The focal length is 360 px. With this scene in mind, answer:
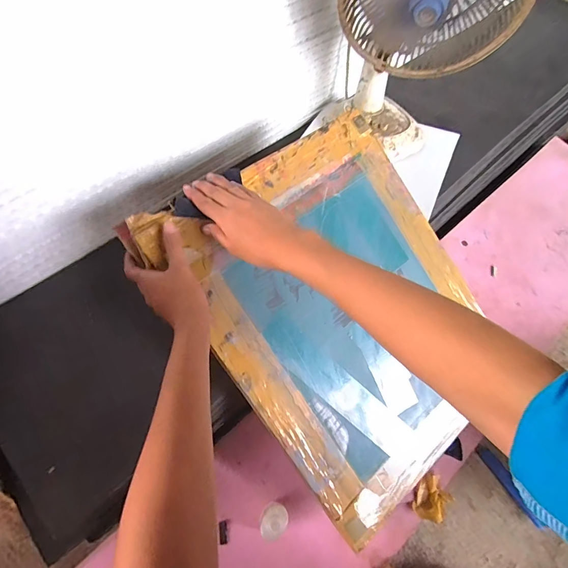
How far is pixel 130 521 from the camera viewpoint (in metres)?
0.224

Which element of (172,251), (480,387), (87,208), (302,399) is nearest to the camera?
(480,387)

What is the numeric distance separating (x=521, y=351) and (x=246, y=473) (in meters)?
0.441

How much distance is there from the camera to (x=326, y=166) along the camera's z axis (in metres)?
0.483

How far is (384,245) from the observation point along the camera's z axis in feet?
1.647

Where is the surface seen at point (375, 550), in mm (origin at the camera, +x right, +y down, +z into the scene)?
(123, 359, 486)

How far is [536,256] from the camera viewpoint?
73.1cm

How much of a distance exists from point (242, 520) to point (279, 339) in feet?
0.886

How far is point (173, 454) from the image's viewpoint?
24.9cm

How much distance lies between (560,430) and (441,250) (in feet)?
1.233

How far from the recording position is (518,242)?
0.750m

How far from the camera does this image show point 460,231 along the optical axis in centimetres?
73.7

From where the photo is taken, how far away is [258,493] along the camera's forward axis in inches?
20.23

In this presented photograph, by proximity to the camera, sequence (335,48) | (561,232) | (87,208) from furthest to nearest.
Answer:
1. (561,232)
2. (335,48)
3. (87,208)

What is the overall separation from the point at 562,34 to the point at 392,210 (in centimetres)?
78.4

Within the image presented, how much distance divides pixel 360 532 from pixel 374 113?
24.85 inches

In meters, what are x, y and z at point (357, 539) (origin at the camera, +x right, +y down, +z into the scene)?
(0.088, 0.307, 0.433)

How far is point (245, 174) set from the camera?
1.450ft

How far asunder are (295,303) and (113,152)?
11.97 inches

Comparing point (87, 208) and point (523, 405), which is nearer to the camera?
point (523, 405)

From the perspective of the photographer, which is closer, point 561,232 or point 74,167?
point 74,167

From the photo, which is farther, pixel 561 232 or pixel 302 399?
pixel 561 232

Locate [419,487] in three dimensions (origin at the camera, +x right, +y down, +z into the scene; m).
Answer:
(0.196, 0.295, 0.522)
